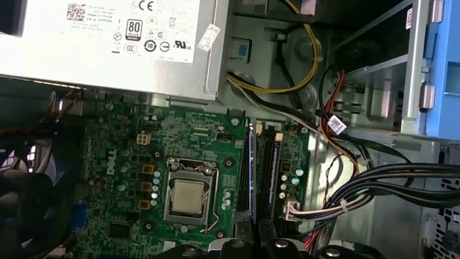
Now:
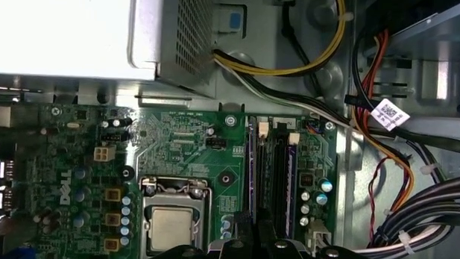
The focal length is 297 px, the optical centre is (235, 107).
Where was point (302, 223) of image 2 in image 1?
[280, 196]
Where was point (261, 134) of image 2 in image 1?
[256, 133]
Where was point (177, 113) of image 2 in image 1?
[197, 114]
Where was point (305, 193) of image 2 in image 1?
[284, 176]
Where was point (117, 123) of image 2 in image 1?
[155, 118]
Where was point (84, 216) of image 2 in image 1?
[124, 183]
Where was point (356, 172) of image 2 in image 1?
[322, 165]
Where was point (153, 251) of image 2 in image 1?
[173, 211]
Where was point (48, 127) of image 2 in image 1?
[102, 117]
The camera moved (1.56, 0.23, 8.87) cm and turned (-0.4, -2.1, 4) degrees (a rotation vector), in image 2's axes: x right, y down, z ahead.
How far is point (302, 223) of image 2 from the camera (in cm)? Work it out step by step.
In image 1: (280, 196)
Lens distortion: small
Corrected for the turn = (280, 196) rotated by (0.4, 2.1, -4) degrees = (297, 191)
Parallax in y = 191 - 223 = -32 px
Pixels from centre = 191 - 107 = 84 px
Depth = (focal length × move down - pixels from centre × move ahead) / parallax = (297 × 0.23 - 84 × 8.87) / (-32) = (68.31 - 745.08) / (-32) = -676.77 / (-32) = 21.1 cm
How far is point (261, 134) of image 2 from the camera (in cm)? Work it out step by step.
In image 1: (256, 133)
Lens distortion: small
Corrected for the turn = (256, 133) rotated by (0.4, 2.1, -4) degrees = (269, 129)
Parallax in x = 269 - 261 = 8 px, too small to triangulate
Depth ≈ 20.6 cm
